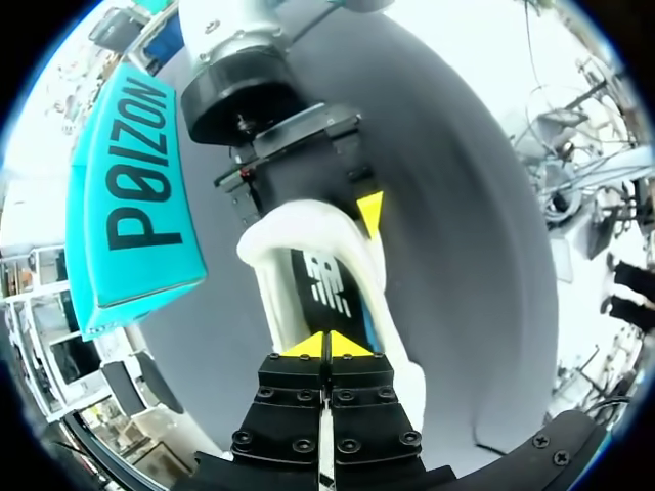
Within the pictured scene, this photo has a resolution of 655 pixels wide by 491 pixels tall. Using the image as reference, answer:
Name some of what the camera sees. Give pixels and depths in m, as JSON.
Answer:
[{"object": "dark insole", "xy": [325, 281], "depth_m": 0.169}]

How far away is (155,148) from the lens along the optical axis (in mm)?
204

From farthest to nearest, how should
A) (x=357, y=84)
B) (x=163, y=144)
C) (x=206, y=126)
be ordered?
(x=163, y=144) > (x=357, y=84) > (x=206, y=126)

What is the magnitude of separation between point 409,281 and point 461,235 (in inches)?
2.67

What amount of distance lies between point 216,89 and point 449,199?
0.203m

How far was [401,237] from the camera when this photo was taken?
0.193m

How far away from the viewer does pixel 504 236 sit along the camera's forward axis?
0.167 m

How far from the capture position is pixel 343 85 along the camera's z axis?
193 mm

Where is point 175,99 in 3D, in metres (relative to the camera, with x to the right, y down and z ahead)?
(-0.291, -0.288, 0.256)

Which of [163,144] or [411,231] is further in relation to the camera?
[163,144]

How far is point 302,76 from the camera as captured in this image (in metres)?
0.202

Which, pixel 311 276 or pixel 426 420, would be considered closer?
pixel 311 276

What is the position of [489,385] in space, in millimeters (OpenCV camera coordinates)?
(203, 169, 175)

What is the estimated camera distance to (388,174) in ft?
0.626

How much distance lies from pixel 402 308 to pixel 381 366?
0.125m

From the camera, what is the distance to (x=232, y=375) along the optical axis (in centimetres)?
25.5

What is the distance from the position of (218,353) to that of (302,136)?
0.293 meters

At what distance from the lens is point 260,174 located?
22.0cm
